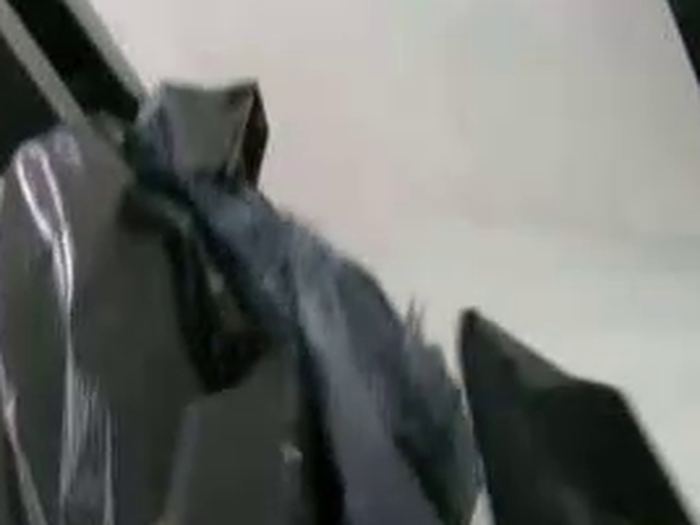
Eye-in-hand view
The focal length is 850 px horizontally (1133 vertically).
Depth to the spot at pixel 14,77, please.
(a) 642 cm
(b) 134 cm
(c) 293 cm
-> b
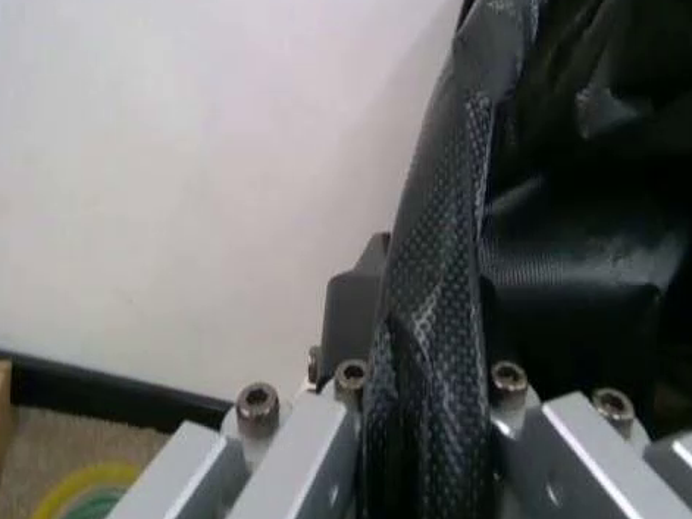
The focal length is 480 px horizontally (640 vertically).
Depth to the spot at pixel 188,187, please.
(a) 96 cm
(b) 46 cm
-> b
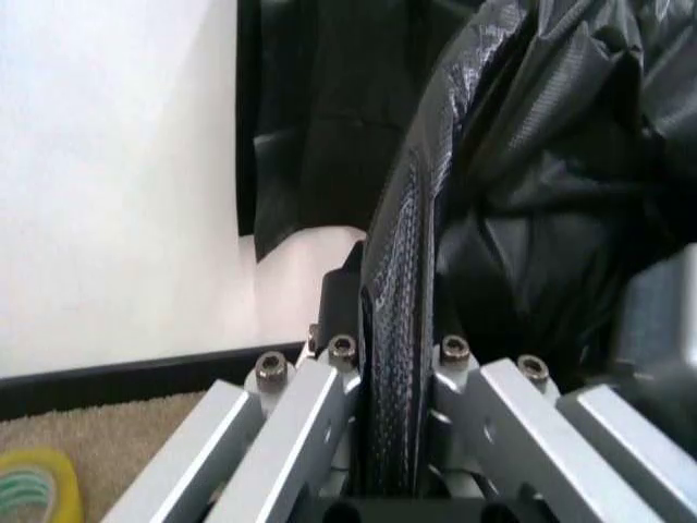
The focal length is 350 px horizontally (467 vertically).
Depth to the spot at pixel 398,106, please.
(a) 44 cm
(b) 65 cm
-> a
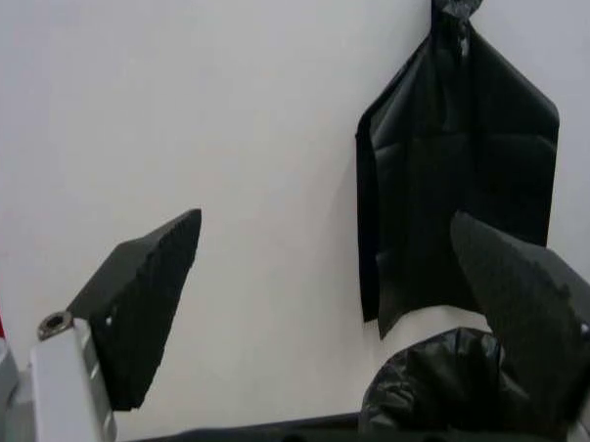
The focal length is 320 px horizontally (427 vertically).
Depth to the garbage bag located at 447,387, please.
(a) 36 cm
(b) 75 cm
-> a
